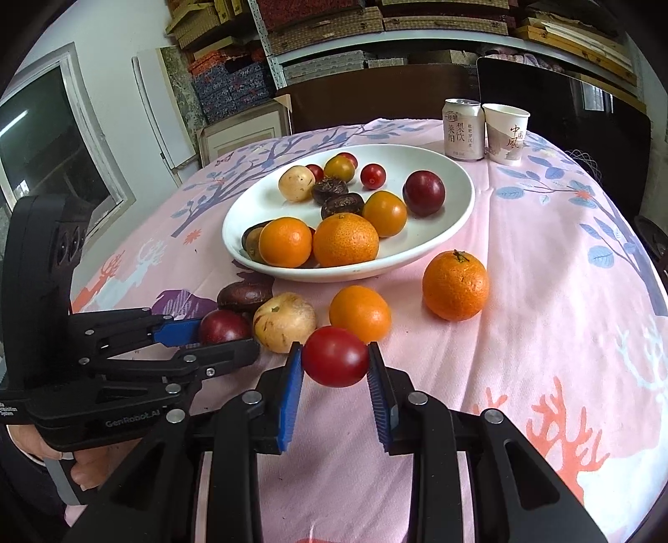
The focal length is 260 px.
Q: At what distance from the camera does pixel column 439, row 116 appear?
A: ~852 mm
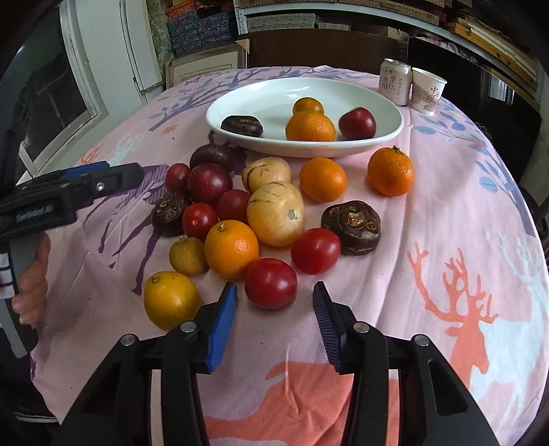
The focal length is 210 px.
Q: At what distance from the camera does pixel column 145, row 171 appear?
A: ~235 mm
